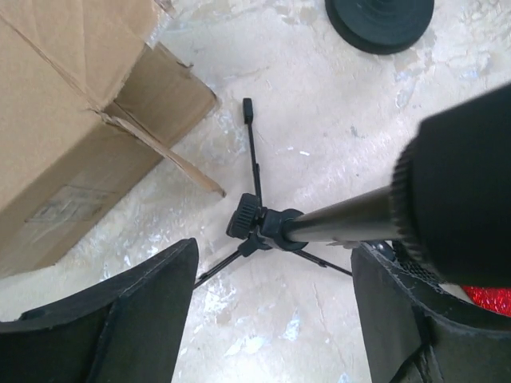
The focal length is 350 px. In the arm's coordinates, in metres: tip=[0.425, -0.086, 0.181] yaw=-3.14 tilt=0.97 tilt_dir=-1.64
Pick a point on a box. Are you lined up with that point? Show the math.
Box: at (55, 67)
Going straight down, the gripper lands at: (264, 242)
Offset right in the image: about -0.112 m
Offset up in the image: about 0.090 m
Image right, in the arm's axes = (cos(yaw), sin(yaw)) = (cos(-3.14), sin(-3.14)) = (-1.000, -0.002)
Image up, in the arm's axes = (-sin(yaw), cos(yaw)) = (0.002, -1.000)
Move = offset right * image right + offset up * image up = -0.112 * (-1.000, -0.002) + 0.090 * (0.002, -1.000) = (0.112, -0.090) m
Goal = tip + move = (0.425, -0.086) + (0.112, -0.090) = (0.537, -0.176) m
Length of the move = sqrt(0.112^2 + (-0.090)^2) = 0.144 m
Lined up (within 0.02 m)? 0.144 >= 0.02, so no
